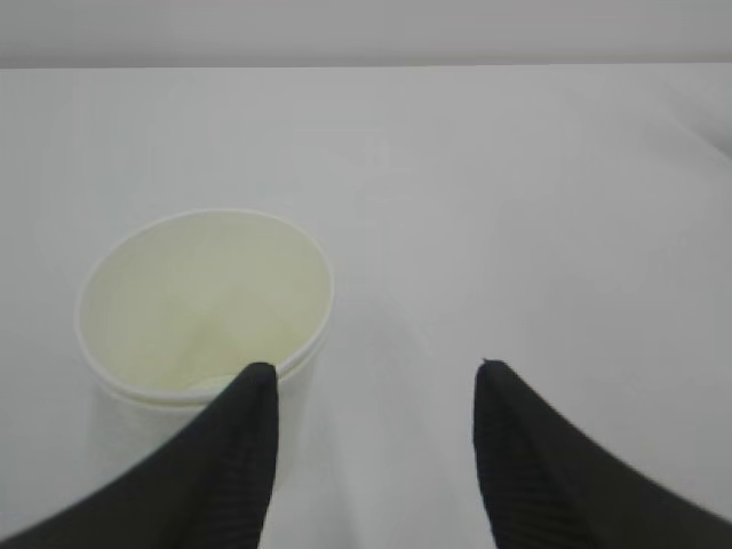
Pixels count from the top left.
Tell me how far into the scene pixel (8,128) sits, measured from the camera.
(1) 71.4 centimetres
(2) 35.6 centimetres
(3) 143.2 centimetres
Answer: 2
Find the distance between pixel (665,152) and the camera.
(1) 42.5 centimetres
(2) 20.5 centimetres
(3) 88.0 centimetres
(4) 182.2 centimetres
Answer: 1
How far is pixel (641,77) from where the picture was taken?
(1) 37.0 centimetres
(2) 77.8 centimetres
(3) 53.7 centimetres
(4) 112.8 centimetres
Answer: 3
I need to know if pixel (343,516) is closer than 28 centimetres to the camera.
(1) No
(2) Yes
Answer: 2
